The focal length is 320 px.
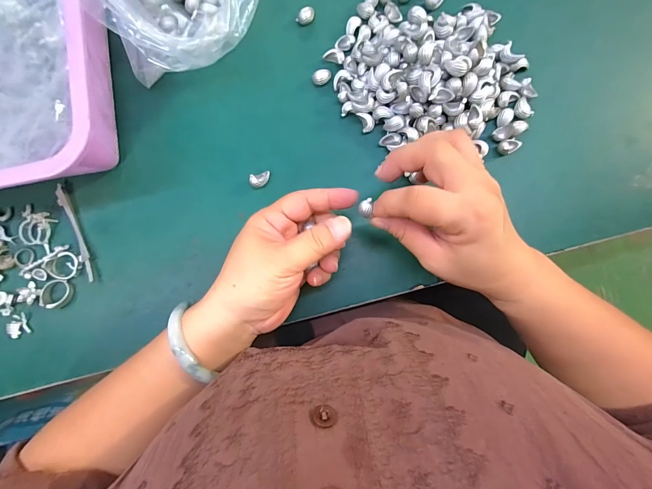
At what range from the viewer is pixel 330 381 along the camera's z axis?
180 mm

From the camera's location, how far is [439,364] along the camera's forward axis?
0.602 ft

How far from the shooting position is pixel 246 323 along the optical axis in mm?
218

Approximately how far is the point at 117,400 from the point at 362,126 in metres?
0.29

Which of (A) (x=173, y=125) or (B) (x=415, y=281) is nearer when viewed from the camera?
(B) (x=415, y=281)

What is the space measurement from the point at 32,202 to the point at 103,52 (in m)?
0.16

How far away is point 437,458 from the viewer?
0.478ft

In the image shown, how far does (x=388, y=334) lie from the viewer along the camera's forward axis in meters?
0.20

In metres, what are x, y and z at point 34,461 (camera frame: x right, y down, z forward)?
(-0.192, 0.143, 0.209)

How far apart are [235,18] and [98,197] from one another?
0.21m

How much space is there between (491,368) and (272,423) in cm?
12.4

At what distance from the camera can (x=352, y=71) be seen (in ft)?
0.98

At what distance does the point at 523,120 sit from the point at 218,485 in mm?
353

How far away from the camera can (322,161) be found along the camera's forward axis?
11.95 inches

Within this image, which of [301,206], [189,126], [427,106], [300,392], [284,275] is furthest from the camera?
[189,126]

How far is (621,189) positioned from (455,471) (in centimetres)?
30.1

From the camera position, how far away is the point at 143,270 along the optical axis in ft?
0.99

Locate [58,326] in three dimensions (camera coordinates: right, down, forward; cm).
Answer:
(-25.3, 7.7, 30.0)

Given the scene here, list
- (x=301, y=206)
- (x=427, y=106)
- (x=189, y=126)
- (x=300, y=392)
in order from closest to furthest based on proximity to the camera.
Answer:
(x=300, y=392)
(x=301, y=206)
(x=427, y=106)
(x=189, y=126)

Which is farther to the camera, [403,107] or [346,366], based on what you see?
[403,107]

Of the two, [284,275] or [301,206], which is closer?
[284,275]

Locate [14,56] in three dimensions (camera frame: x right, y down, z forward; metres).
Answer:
(-0.268, -0.161, 0.272)

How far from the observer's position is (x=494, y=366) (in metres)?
0.18
